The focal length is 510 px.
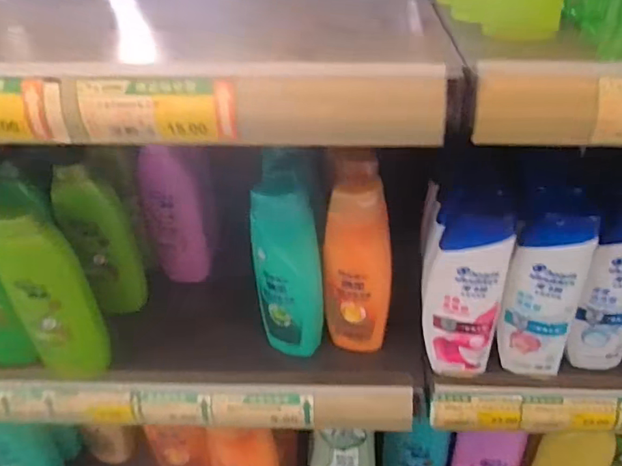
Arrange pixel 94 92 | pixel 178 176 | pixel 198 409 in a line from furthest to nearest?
pixel 178 176, pixel 198 409, pixel 94 92

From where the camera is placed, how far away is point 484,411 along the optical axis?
1.398 feet

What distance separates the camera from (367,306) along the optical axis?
435 millimetres

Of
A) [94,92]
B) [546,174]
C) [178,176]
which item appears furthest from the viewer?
[178,176]

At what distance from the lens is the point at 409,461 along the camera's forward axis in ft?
1.86

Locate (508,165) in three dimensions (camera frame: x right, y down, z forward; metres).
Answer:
(0.156, -0.053, 0.391)

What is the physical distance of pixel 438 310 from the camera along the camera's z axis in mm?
404

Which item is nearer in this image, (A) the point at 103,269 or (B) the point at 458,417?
(B) the point at 458,417

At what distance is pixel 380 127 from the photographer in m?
0.29

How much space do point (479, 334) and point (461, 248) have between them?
85 mm

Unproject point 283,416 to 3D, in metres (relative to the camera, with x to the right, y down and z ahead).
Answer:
(-0.023, 0.159, 0.448)

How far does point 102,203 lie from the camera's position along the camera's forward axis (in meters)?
0.47

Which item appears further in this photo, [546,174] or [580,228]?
[546,174]

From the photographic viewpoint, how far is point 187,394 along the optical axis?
455mm

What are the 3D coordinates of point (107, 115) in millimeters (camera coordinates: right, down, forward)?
(-114, -66, 296)

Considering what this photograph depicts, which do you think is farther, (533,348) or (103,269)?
(103,269)

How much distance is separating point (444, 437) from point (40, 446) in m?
0.46

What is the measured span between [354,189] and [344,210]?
1.8 centimetres

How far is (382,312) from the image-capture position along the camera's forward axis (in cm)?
44.4

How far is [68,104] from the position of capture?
29.6 cm

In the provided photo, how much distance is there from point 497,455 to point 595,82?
415mm

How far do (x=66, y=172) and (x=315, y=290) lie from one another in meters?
0.24

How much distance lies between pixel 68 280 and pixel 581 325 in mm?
415
